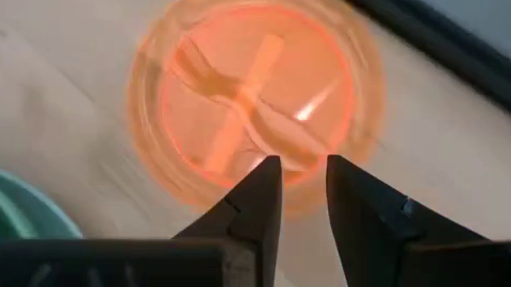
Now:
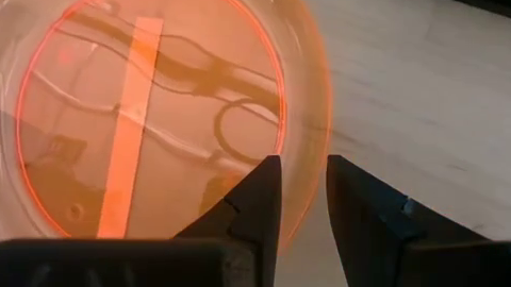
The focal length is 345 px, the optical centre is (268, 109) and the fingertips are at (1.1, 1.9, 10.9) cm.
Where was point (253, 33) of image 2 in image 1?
[341, 68]
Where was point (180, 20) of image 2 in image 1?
[294, 44]
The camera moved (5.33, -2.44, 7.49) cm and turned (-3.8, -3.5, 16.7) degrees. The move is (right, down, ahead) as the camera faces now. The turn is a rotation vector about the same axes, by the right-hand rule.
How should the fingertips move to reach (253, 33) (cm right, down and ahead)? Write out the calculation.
Match in image 1: (341, 68)
Lens distortion: small
Corrected for the turn = (341, 68) rotated by (3.8, 3.5, -16.7) degrees = (345, 21)
Disparity in x = 345 - 253 = 92 px
Pixels from centre = 345 - 268 = 77 px
Depth = (focal length × move right - pixels from centre × move ahead) / disparity = (345 × 5.33 - 77 × 7.49) / 92 = (1838.85 - 576.73) / 92 = 1262.12 / 92 = 13.7 cm
Right of the camera = (x - centre x) × depth / focal length = (253 - 268) × 13.7 / 345 = -0.6 cm
Down from the camera = (y - centre y) × depth / focal length = (33 - 109) × 13.7 / 345 = -3.0 cm
Offset = (right, down, depth) - fingertips = (-0.6, -3.0, 13.7) - (1.1, 1.9, 10.9) = (-1.7, -4.9, 2.8) cm
Would the fingertips close on that exact spot? no
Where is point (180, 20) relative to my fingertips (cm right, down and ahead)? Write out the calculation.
Match in image 1: (294, 44)
Lens distortion: small
Corrected for the turn = (294, 44) rotated by (3.8, 3.5, -16.7) degrees = (292, 12)
Disparity in x = 292 - 180 = 112 px
Pixels from centre = 292 - 268 = 24 px
Depth = (focal length × move right - pixels from centre × move ahead) / disparity = (345 × 5.33 - 24 × 7.49) / 112 = (1838.85 - 179.76) / 112 = 1659.09 / 112 = 14.8 cm
Right of the camera = (x - centre x) × depth / focal length = (180 - 268) × 14.8 / 345 = -3.8 cm
Down from the camera = (y - centre y) × depth / focal length = (20 - 109) × 14.8 / 345 = -3.8 cm
Offset = (right, down, depth) - fingertips = (-3.8, -3.8, 14.8) - (1.1, 1.9, 10.9) = (-4.9, -5.7, 3.9) cm
Would the fingertips close on that exact spot? no
